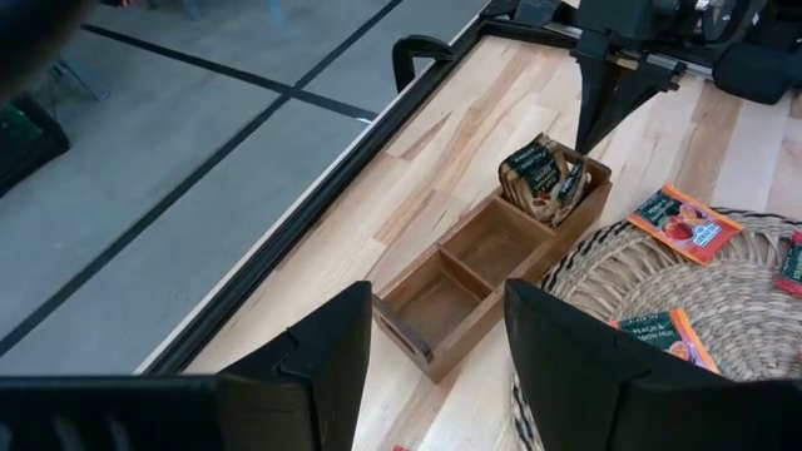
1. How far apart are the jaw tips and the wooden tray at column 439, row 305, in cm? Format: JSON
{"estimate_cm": 26.7}
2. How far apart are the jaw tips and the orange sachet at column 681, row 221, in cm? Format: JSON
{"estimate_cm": 36.9}
